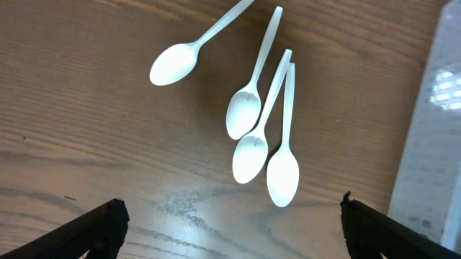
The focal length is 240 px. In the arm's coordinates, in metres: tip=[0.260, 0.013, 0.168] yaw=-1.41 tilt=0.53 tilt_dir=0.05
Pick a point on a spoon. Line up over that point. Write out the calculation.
Spoon: pixel (175, 62)
Spot straight below the gripper: (221, 168)
Error right in the picture ≈ -0.053 m
Error up in the picture ≈ 0.122 m
Picture right, in the arm's axes = (cos(yaw), sin(yaw)) = (cos(-1.41), sin(-1.41)) = (0.160, -0.987)
Picture up, in the arm's axes = (-sin(yaw), cos(yaw)) = (0.987, 0.160)
Move = error right * picture right + error up * picture up = -0.053 * (0.160, -0.987) + 0.122 * (0.987, 0.160) = (0.112, 0.072) m
Goal = tip + move = (0.260, 0.013) + (0.112, 0.072) = (0.372, 0.085) m
Distance to move = sqrt(0.112^2 + 0.072^2) = 0.133 m
Lined up before moving (within 0.02 m)? 0.133 >= 0.02, so no
